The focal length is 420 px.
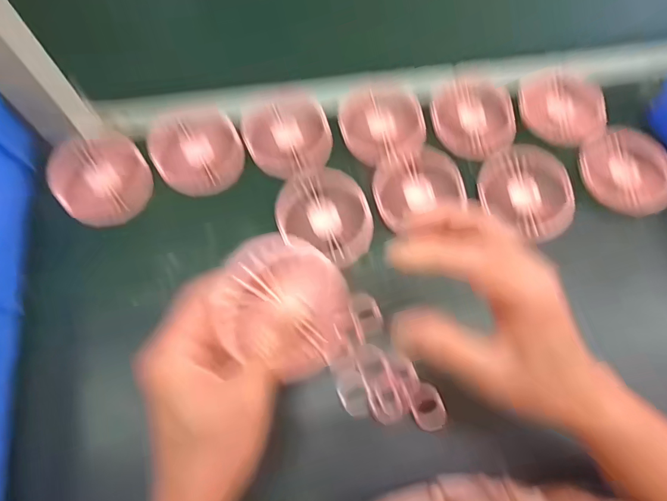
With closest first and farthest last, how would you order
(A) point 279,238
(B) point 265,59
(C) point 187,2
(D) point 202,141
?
(A) point 279,238 < (D) point 202,141 < (C) point 187,2 < (B) point 265,59

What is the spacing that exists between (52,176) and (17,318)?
0.137m

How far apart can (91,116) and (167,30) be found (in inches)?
18.80

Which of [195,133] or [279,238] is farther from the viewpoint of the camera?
[195,133]

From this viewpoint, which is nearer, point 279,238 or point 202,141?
point 279,238

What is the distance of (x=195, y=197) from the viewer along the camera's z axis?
1.387 ft

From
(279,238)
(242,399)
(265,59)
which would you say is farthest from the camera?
(265,59)

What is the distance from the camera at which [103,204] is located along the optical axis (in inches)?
16.29

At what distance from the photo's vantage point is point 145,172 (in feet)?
1.403

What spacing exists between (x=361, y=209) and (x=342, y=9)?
0.670 metres

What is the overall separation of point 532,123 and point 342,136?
0.678 ft

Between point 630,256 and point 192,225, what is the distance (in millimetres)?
445

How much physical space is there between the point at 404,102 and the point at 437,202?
0.117 meters

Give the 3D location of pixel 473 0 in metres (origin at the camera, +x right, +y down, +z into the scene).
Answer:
(0.276, -0.494, 0.824)

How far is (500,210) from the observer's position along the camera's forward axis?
412 mm

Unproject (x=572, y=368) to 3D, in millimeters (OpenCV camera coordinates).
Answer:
(136, 67, 237)

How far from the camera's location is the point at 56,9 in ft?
2.285

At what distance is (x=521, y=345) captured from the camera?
232 millimetres

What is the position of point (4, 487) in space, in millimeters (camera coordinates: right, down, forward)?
(-259, 187, 328)

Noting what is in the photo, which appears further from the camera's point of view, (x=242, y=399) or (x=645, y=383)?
(x=645, y=383)

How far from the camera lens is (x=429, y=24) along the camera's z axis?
85.6cm

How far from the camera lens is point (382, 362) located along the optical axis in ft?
1.205

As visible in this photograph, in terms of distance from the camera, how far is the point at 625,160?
0.428m
